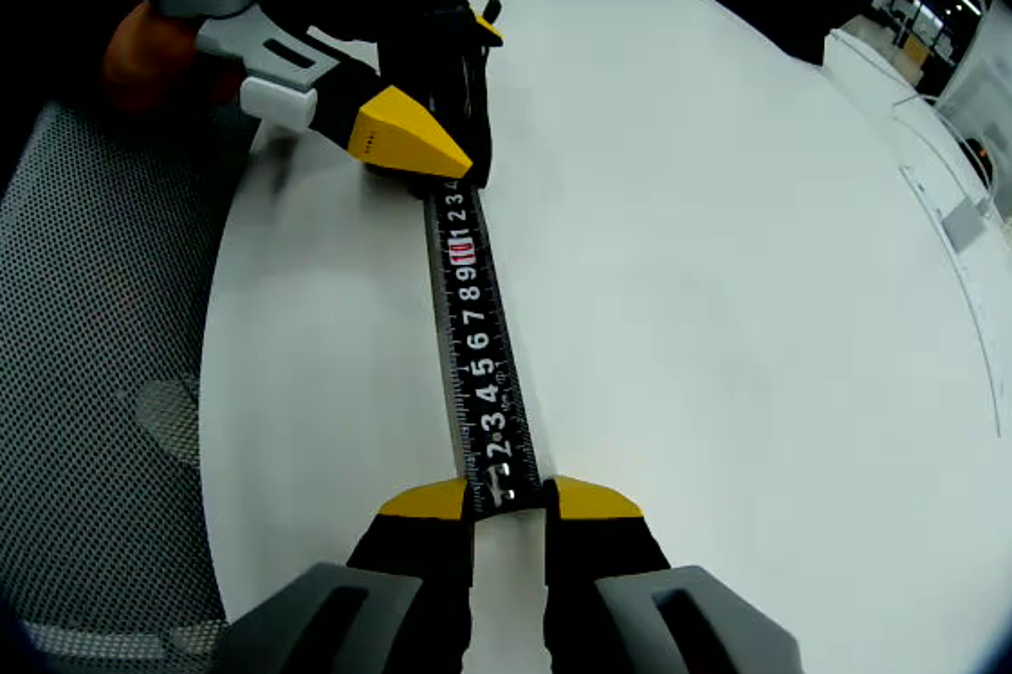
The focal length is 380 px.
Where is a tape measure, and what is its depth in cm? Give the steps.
Position in the image: (480, 377)
Opposite edges: (441, 355), (510, 340)
Apparent size = √((510 - 441)² + (355 - 340)²) = 71 px
Real size ≈ 2.4 cm
Depth = focal length · real size / apparent size = 380 · 2.4 / 71 = 12.8 cm
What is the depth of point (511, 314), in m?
0.15
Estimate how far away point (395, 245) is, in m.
0.17
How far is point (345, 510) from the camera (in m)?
0.12
